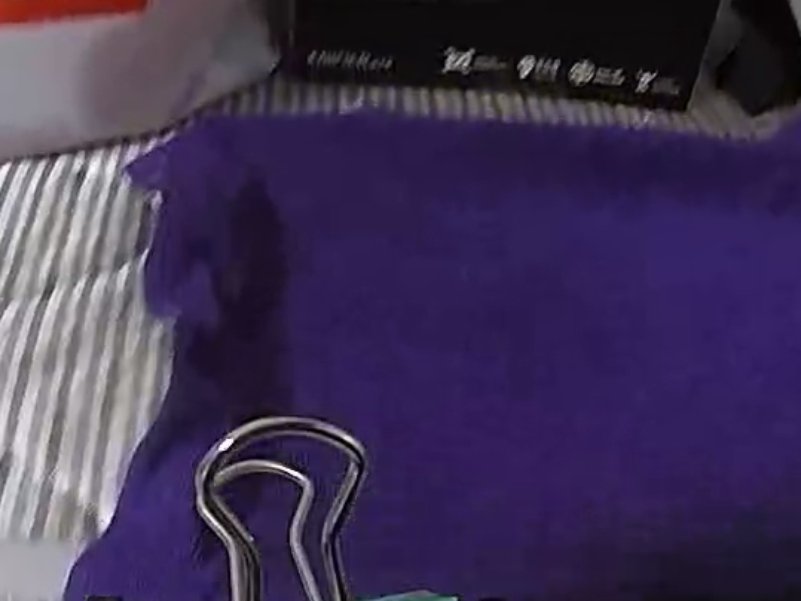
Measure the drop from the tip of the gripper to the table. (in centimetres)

10.9

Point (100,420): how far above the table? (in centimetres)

0.0

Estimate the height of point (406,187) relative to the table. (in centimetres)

1.7

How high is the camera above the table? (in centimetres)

23.0

